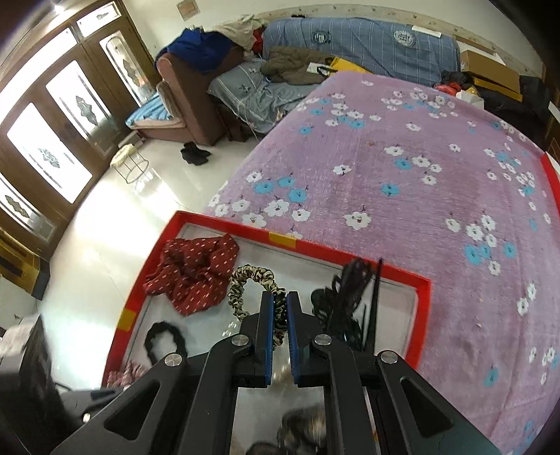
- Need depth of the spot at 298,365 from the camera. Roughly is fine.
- 7 cm
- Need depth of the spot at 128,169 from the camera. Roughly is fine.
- 197 cm
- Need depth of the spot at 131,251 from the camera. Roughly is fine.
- 137 cm
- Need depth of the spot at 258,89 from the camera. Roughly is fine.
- 117 cm
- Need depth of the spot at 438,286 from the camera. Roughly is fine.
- 16 cm
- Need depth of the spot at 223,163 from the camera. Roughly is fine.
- 152 cm
